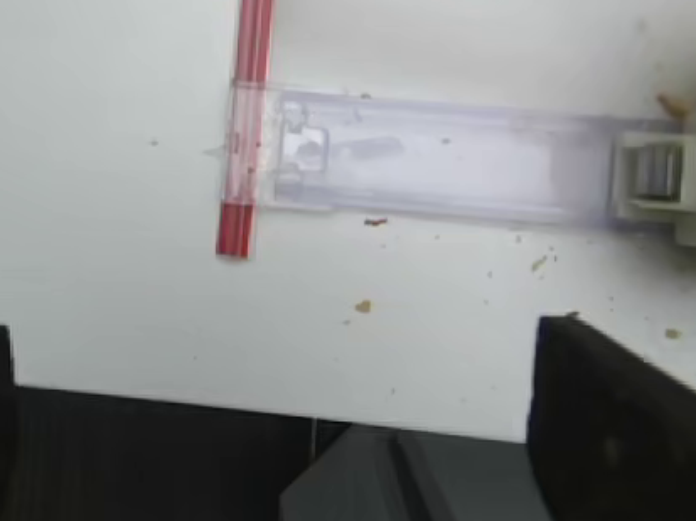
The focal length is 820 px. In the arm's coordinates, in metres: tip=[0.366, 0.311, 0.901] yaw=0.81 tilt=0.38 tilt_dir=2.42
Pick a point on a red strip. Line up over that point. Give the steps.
Red strip: at (256, 4)
Where the gripper would land: (273, 278)
Offset right in the picture ~ -0.004 m
Offset up in the picture ~ 0.087 m
Picture right, in the arm's axes = (cos(yaw), sin(yaw)) = (cos(0.81), sin(0.81)) = (0.689, 0.724)
Picture up, in the arm's axes = (-sin(yaw), cos(yaw)) = (-0.724, 0.689)
Move = offset right * picture right + offset up * picture up = -0.004 * (0.689, 0.724) + 0.087 * (-0.724, 0.689) = (-0.066, 0.057) m
Target = tip + move = (0.366, 0.311) + (-0.066, 0.057) = (0.300, 0.368) m
Distance to move = sqrt((-0.066)**2 + 0.057**2) = 0.087 m
Lined up before the move (within 0.02 m)? 0.087 >= 0.02, so no
